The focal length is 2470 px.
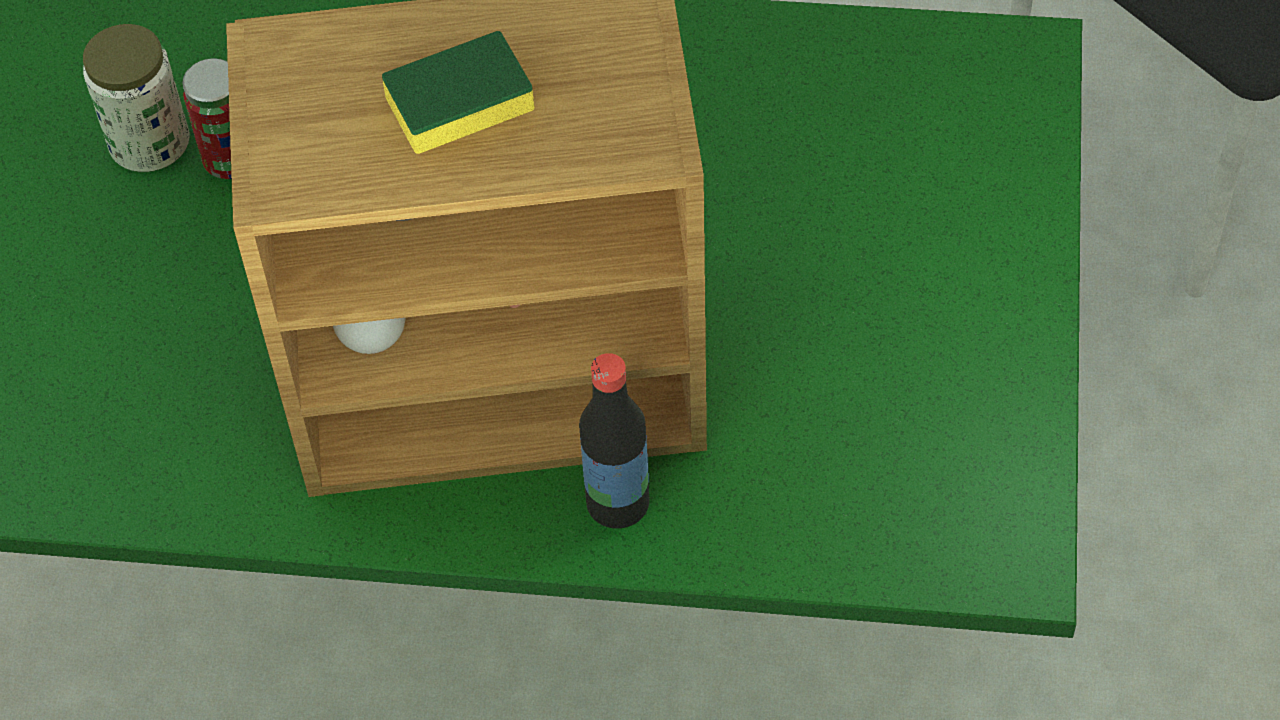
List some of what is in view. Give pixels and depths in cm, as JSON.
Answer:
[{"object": "bottle", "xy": [614, 448], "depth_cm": 220.5}]

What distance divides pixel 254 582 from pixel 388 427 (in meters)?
0.939

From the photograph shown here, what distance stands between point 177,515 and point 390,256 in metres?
0.383

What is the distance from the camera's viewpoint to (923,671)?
10.326 ft

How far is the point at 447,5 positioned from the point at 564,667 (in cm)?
126.2

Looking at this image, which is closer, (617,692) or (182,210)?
(182,210)

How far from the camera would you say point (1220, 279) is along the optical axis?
346.8 cm

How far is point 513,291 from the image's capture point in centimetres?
211.9

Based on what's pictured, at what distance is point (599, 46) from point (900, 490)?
541 millimetres

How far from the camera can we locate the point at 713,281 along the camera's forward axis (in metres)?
2.476

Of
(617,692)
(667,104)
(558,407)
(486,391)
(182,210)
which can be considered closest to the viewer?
(667,104)

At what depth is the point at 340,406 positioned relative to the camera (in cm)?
222.9

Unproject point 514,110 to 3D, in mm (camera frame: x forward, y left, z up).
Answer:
(2037, 104, 206)

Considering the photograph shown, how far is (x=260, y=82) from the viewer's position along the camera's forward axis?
6.808 ft

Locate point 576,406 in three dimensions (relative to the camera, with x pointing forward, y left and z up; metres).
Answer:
(2.382, 0.061, -0.045)

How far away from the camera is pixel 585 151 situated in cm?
202.5

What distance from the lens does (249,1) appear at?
270.0 cm

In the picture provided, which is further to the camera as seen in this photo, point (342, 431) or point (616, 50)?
point (342, 431)
